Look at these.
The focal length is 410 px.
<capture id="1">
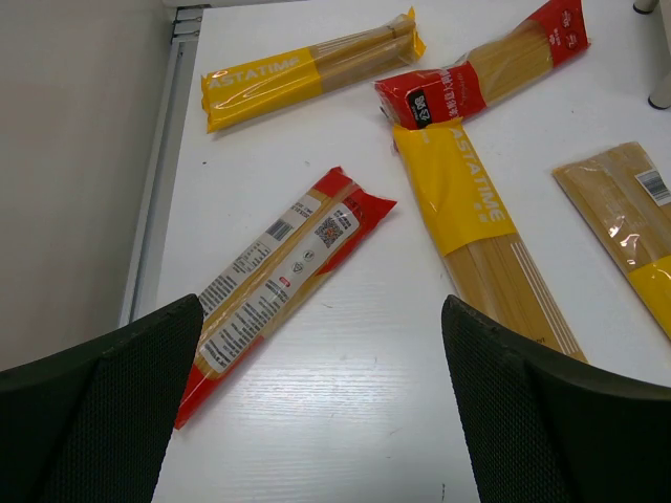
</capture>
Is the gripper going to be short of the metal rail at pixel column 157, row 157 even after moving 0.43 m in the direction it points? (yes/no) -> No
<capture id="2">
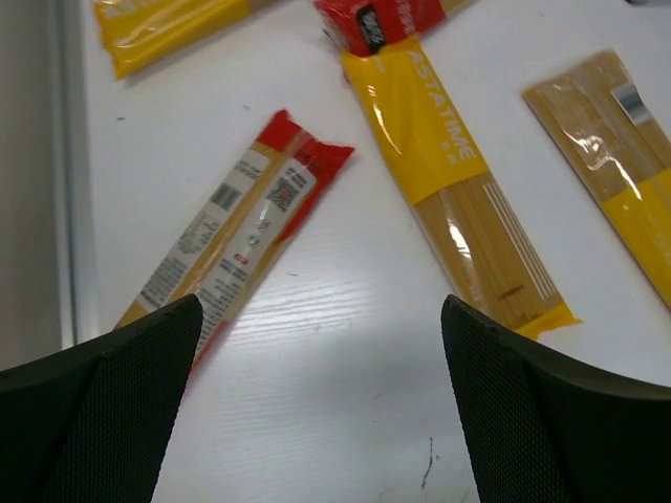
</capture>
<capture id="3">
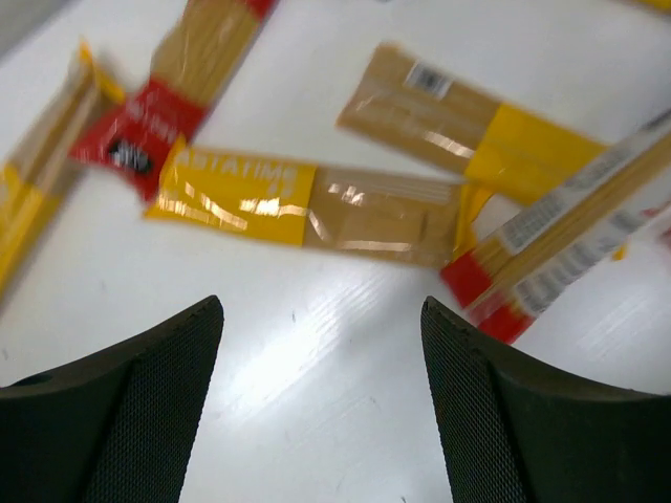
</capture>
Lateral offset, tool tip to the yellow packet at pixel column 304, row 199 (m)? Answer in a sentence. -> The side-to-side move that centers the gripper on the yellow packet at pixel column 304, row 199 is 0.022 m to the left.
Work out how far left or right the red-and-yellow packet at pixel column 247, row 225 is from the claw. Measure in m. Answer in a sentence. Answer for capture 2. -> Taken left-right from the claw, the red-and-yellow packet at pixel column 247, row 225 is located 0.067 m to the left.
